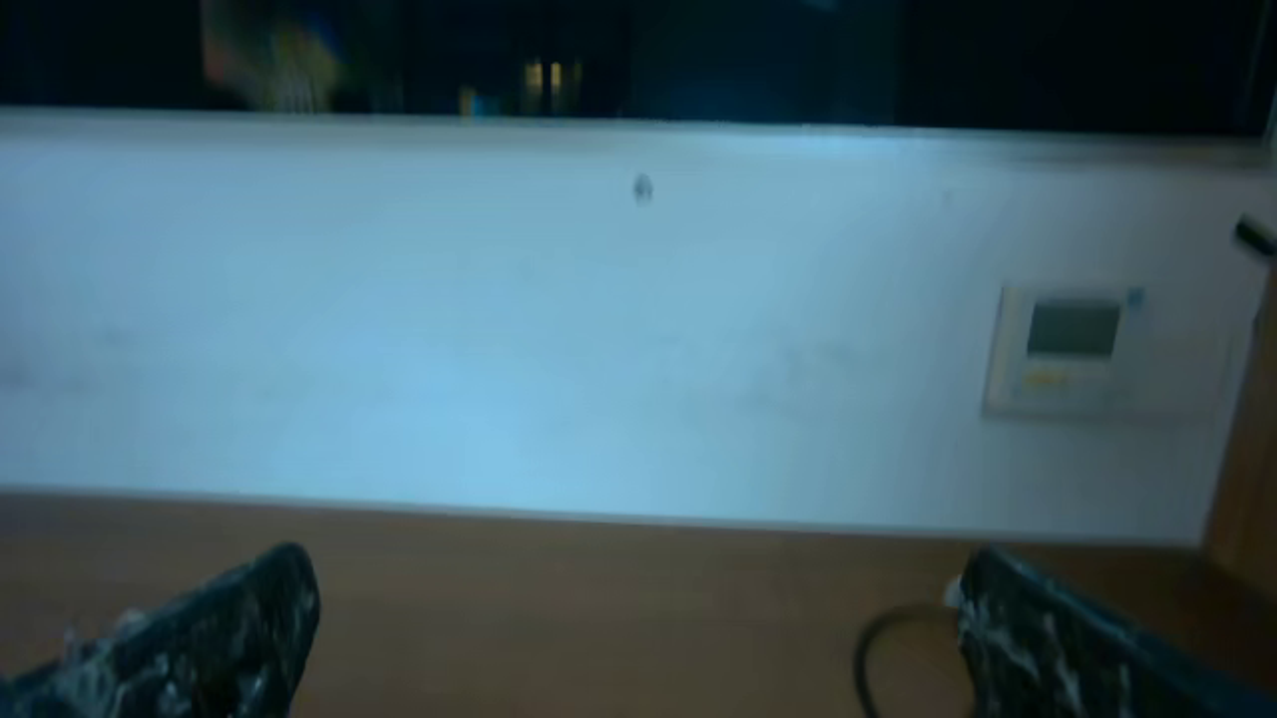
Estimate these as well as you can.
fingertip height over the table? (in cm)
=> approx. 28.0 cm
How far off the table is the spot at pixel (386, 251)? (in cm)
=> approx. 27.2 cm
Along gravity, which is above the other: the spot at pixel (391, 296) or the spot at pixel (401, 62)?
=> the spot at pixel (401, 62)
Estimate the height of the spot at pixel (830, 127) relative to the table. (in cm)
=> approx. 39.9 cm
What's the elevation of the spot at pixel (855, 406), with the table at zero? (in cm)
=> approx. 13.4 cm
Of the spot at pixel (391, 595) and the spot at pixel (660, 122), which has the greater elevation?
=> the spot at pixel (660, 122)
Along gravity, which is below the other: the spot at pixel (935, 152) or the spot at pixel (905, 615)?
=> the spot at pixel (905, 615)
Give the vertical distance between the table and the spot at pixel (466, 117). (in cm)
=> approx. 39.9 cm
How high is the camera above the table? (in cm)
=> approx. 33.8 cm
